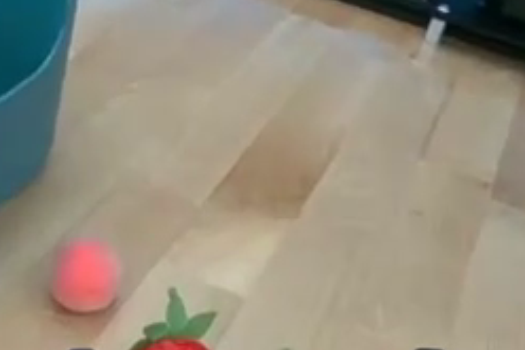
Prompt: Depth reading at the pink ball at (x=83, y=289)? Use millimeters. Just the number.
Response: 300

Prompt: the pink ball at (x=83, y=289) how wide
Use millimeters. Just the number.
Response: 29

